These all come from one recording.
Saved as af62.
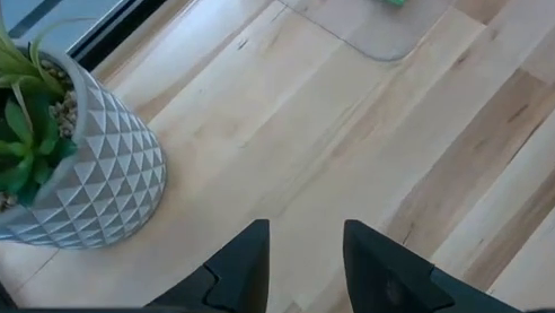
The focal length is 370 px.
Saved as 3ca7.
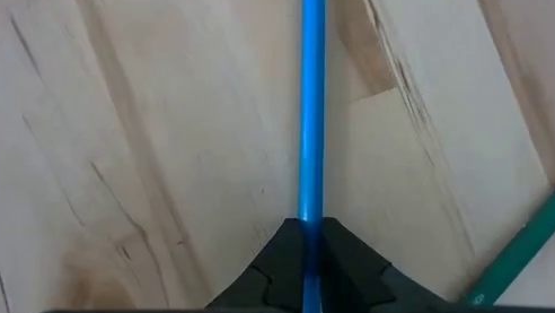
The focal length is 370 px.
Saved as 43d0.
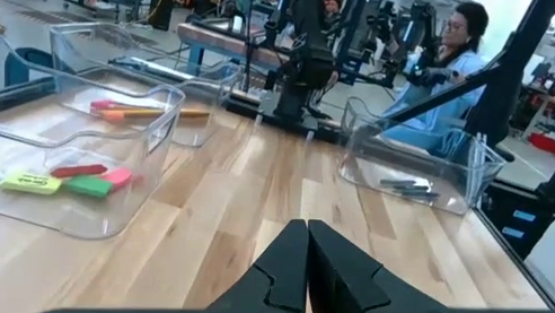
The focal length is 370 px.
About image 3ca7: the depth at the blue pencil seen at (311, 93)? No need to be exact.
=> Looks like 4 inches.
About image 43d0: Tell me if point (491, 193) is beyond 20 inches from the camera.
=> Yep.
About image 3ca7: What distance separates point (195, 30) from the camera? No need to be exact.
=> 4 inches.
